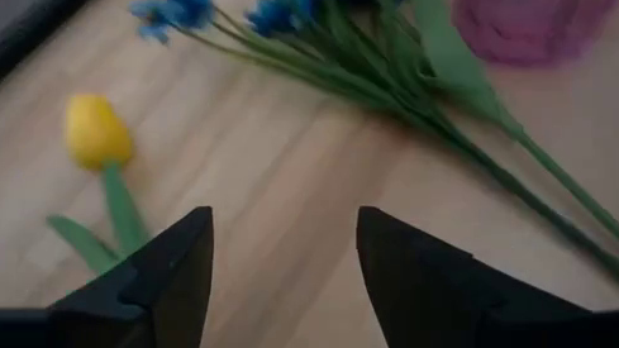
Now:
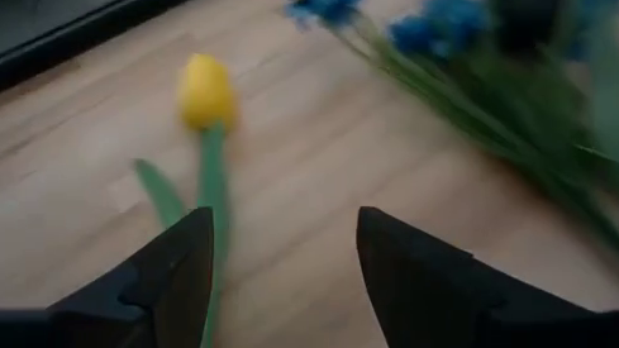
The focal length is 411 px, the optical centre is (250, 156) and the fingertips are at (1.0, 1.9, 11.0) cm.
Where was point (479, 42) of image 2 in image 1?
[325, 5]
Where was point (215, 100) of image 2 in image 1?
[107, 136]
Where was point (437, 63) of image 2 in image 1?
[297, 35]
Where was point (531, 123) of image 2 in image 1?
[384, 70]
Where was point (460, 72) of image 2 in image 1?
[316, 39]
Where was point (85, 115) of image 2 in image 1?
out of view
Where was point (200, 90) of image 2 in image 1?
[89, 130]
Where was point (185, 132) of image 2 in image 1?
[86, 174]
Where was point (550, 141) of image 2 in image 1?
[401, 82]
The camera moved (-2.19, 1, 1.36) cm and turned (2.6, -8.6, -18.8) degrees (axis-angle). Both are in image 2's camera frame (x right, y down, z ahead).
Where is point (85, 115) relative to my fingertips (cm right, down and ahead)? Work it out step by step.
In image 1: out of view, so can't triangulate
Depth by eye ≈ 26.1 cm
Right of the camera = (x - centre x) * depth / focal length = (85 - 250) * 26.1 / 411 = -10.5 cm
Down from the camera = (y - centre y) * depth / focal length = (115 - 156) * 26.1 / 411 = -2.6 cm
From the fingertips = (right, down, depth) - fingertips = (-10.5, -2.6, 26.1) - (1.0, 1.9, 11.0) = (-11.5, -4.5, 15.1) cm
Would closing now pinch that exact spot? no
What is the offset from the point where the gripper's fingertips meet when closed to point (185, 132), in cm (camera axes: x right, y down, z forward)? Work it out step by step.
In image 1: (86, 174)
Lens distortion: small
Without the rotation = (86, 174) rotated by (-2.6, 8.6, 18.8) degrees = (153, 150)
Shift in x = 153 - 185 = -32 px
Pixels from centre = 153 - 250 = -97 px
Depth = (focal length * move right - pixels from centre * move ahead) / shift = (411 * (-2.19) - (-97) * 1.36) / (-32) = (-900.09 - (-131.92)) / (-32) = -768.17 / (-32) = 24.0 cm
Right of the camera = (x - centre x) * depth / focal length = (185 - 250) * 24.0 / 411 = -3.8 cm
Down from the camera = (y - centre y) * depth / focal length = (132 - 156) * 24.0 / 411 = -1.4 cm
From the fingertips = (right, down, depth) - fingertips = (-3.8, -1.4, 24.0) - (1.0, 1.9, 11.0) = (-4.8, -3.3, 13.0) cm
Would closing now pinch that exact spot? no
